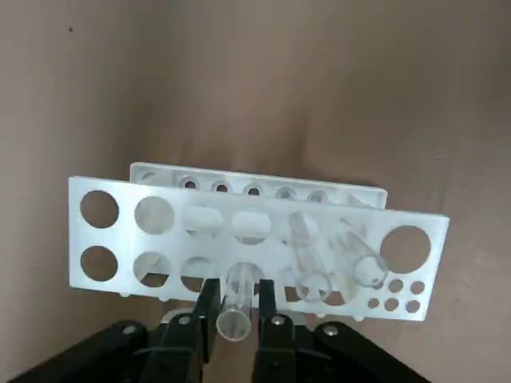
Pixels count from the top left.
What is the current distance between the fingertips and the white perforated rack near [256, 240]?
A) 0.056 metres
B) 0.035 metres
B)
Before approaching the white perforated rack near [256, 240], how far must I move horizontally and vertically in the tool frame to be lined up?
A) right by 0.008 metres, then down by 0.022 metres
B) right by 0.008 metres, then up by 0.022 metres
B)
